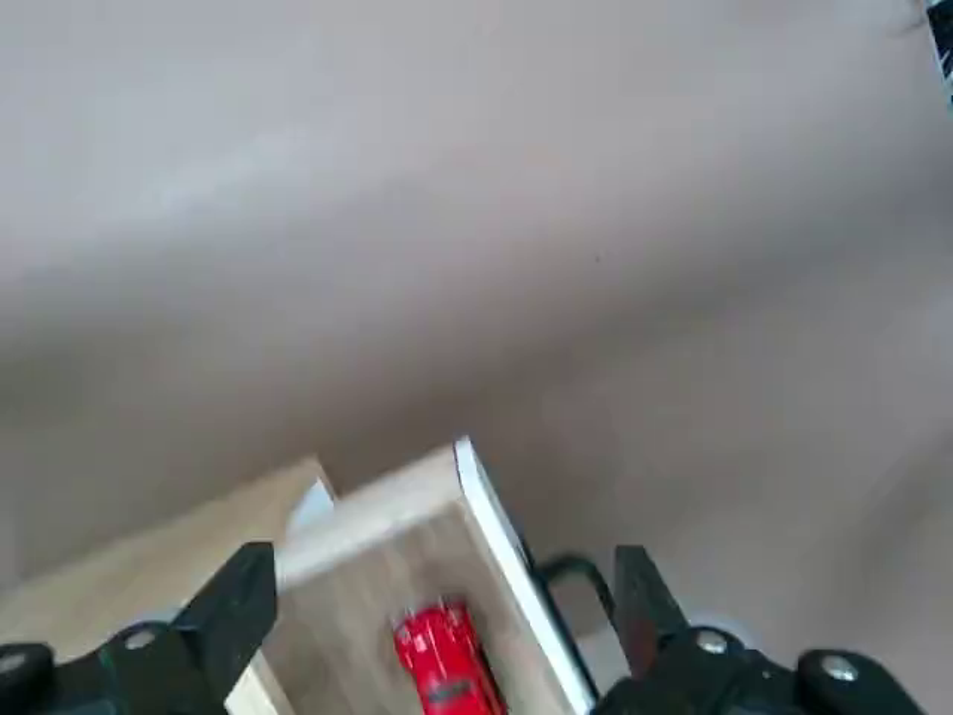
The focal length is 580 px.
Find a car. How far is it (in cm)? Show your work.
Location: (442, 672)
Edges: (414, 680), (485, 652)
Span in pixels = sqrt((485 - 414)^2 + (680 - 652)^2) = 76 px
True span ≈ 4.2 cm
Distance = focal length * true span / span in pixels = 580 * 4.2 / 76 = 32.1 cm
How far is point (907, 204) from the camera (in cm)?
45.0
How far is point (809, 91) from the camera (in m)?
0.435
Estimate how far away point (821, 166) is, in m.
0.443
